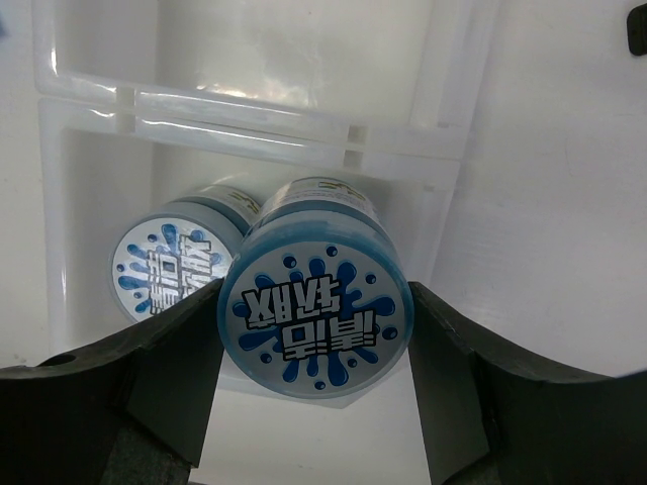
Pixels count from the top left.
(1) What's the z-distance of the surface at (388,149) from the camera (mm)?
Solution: 153 mm
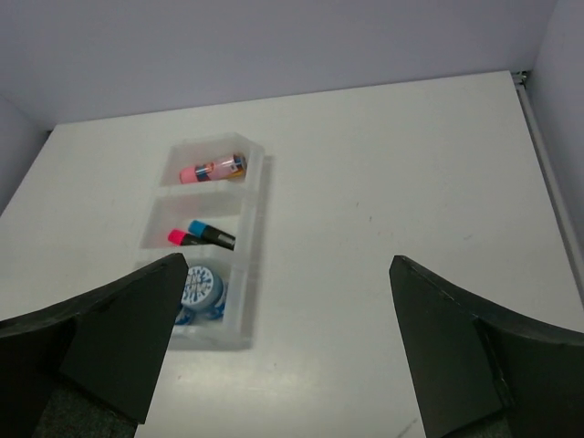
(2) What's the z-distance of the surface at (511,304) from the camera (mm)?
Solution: 472 mm
